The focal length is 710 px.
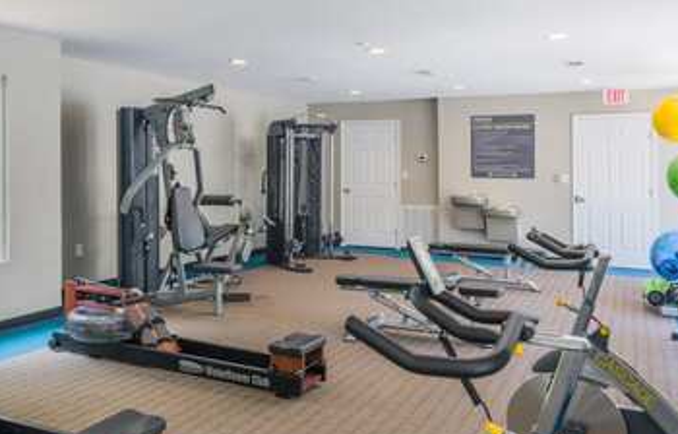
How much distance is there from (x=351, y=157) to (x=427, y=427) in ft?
26.8

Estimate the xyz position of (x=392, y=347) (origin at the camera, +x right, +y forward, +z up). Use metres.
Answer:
(0.09, 1.22, -0.23)

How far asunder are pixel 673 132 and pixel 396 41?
2832 millimetres

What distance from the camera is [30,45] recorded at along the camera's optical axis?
5861 mm

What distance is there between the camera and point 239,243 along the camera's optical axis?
7.17 metres

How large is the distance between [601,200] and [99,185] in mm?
6460

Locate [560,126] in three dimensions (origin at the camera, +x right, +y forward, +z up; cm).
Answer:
(307, 988, 123)

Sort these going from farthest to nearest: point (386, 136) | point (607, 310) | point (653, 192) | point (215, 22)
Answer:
point (386, 136) → point (653, 192) → point (607, 310) → point (215, 22)

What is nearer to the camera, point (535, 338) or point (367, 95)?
point (535, 338)

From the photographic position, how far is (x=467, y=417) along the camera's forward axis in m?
3.72

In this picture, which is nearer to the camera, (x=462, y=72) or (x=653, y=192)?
(x=462, y=72)

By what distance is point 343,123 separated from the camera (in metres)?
11.5

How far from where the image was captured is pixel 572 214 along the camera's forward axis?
9843 millimetres

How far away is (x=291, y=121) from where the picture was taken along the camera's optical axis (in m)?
9.65

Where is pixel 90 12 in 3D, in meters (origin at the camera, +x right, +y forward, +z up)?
(-1.72, 5.06, 1.40)

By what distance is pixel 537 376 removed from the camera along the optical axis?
2.75 metres

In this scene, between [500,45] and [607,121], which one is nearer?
[500,45]

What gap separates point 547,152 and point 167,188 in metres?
5.69

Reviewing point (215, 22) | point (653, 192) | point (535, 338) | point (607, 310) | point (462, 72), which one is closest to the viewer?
point (535, 338)

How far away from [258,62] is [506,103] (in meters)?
4.29

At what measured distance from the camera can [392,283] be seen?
5.03 metres

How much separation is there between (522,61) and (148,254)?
4096 mm

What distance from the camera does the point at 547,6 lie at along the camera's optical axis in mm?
4820
